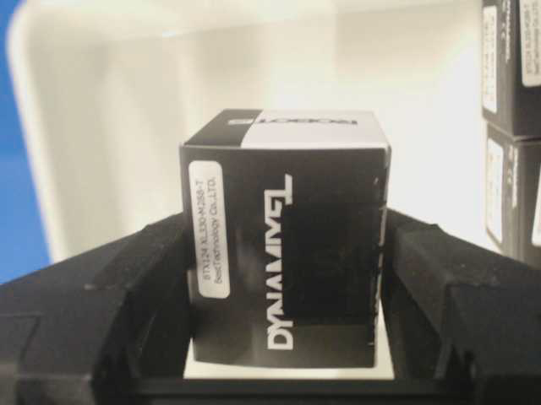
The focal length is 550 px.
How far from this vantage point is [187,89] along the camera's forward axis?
26.8cm

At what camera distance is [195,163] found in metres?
0.123

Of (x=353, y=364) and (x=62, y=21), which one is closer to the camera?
(x=353, y=364)

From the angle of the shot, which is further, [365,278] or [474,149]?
[474,149]

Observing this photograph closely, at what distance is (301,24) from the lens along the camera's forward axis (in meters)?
0.253

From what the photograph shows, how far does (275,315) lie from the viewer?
0.136m

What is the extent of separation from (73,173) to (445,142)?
0.178 m

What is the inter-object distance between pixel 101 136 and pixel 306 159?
184 mm

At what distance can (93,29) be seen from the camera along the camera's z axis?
25.4 cm

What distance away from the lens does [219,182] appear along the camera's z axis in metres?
0.124

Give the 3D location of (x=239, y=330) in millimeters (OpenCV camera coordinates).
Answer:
(-7, 30, 139)

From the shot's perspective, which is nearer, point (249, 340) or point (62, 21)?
point (249, 340)

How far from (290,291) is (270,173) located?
0.030 metres

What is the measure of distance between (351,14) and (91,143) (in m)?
0.139

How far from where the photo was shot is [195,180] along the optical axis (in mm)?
124

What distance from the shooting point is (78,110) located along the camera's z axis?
0.869ft

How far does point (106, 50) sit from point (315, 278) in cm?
18.4

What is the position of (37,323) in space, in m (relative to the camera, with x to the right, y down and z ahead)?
(-0.032, 0.016, 0.077)

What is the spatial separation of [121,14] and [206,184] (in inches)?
6.19

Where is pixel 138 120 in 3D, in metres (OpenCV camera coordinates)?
(-0.064, -0.045, 0.275)

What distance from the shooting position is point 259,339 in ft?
0.457
